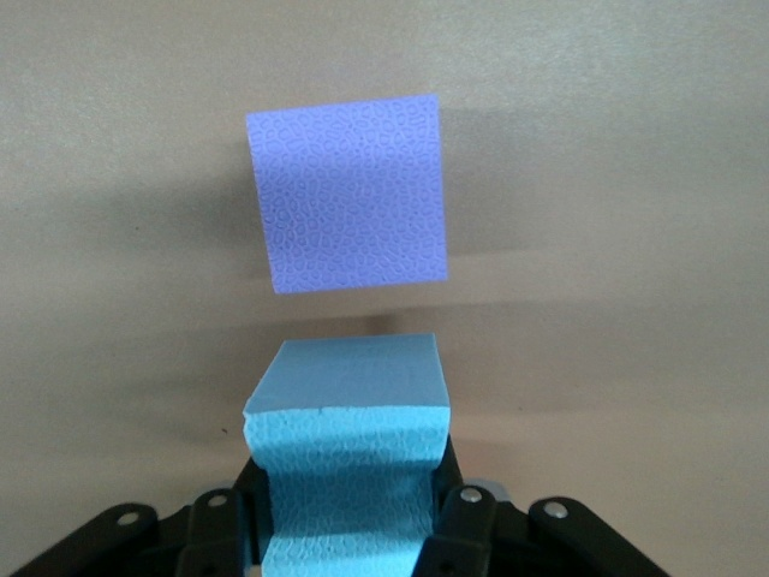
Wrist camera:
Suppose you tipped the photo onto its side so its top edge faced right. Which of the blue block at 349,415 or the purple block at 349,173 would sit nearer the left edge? the blue block
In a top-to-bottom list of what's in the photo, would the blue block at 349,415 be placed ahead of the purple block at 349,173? no
